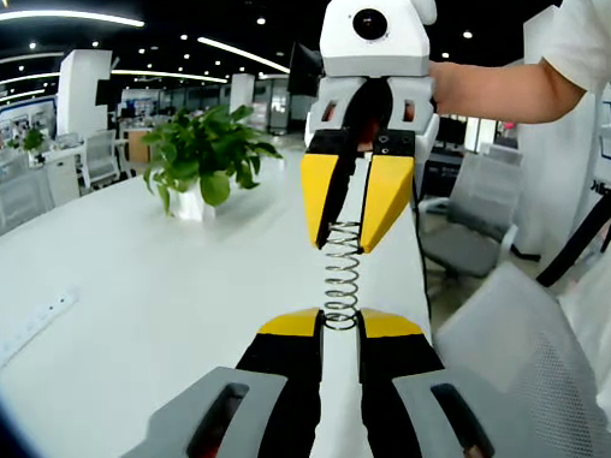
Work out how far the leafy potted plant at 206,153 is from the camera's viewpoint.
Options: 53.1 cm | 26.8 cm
53.1 cm
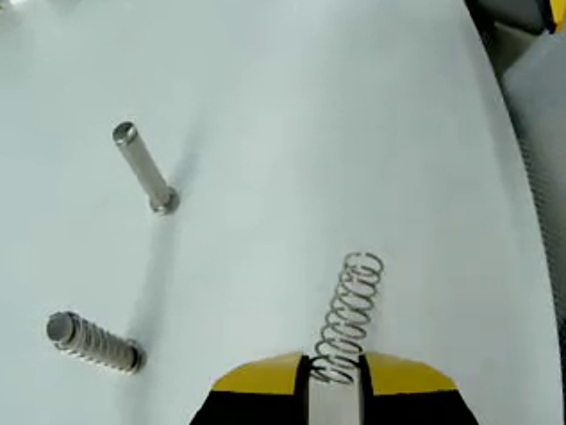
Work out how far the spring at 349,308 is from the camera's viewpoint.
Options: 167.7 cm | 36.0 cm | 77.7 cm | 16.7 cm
16.7 cm
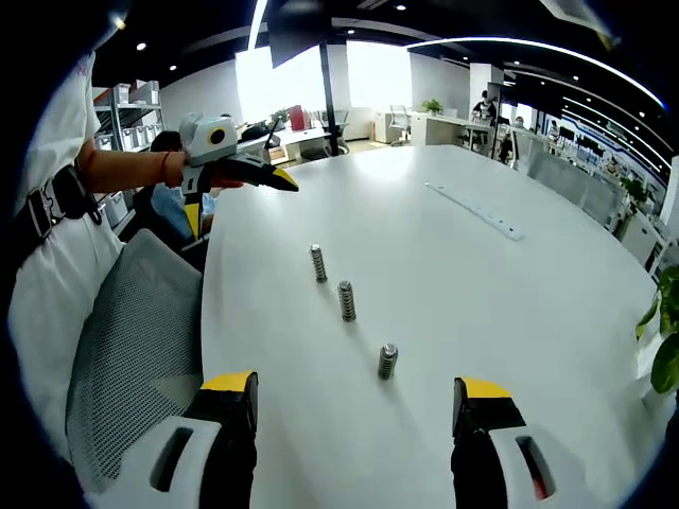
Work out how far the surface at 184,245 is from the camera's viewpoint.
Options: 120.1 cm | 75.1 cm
75.1 cm
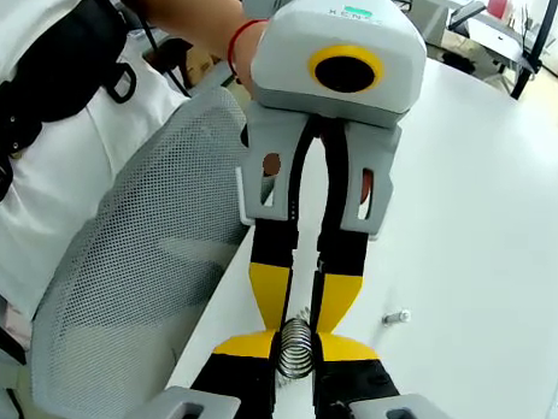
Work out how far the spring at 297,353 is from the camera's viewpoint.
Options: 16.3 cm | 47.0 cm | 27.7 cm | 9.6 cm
9.6 cm
